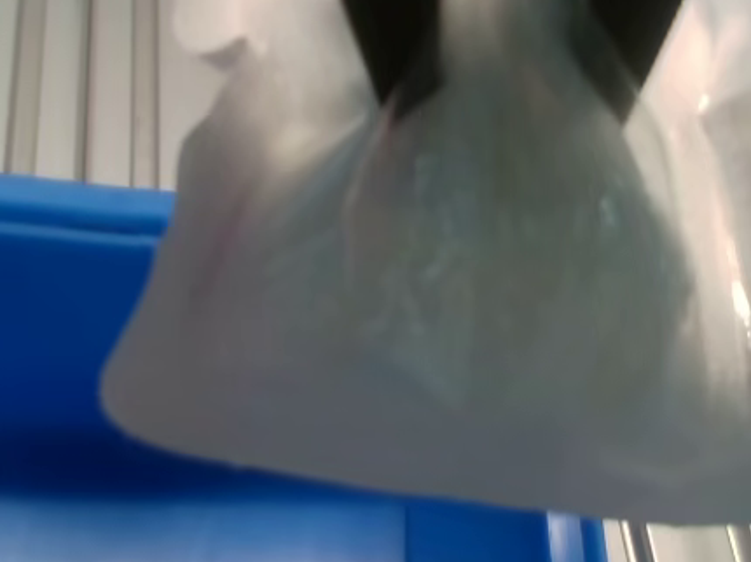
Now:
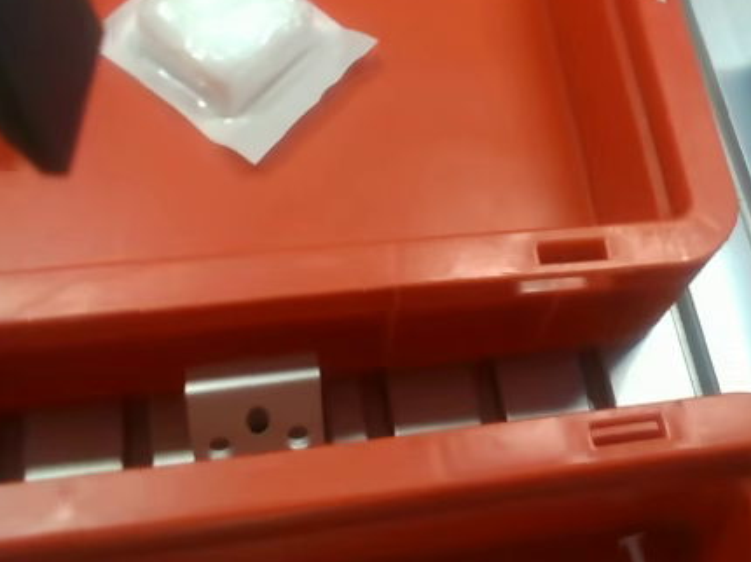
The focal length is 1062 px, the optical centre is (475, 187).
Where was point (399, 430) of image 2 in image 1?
out of view
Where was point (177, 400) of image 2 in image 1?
out of view
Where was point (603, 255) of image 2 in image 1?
out of view
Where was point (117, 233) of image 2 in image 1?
out of view
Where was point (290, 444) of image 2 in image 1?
out of view
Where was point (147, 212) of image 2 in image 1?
out of view
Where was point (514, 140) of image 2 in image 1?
out of view
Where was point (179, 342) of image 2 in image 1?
out of view
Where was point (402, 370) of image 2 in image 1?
out of view
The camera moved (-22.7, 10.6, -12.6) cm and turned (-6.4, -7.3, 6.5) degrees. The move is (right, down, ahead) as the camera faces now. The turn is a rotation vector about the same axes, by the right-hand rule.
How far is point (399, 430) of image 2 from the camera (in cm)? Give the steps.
Match in image 1: out of view, so can't triangulate
Depth by eye ≈ 36.7 cm
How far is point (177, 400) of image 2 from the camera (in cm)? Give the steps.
Match in image 1: out of view, so can't triangulate
Depth by eye ≈ 35.8 cm
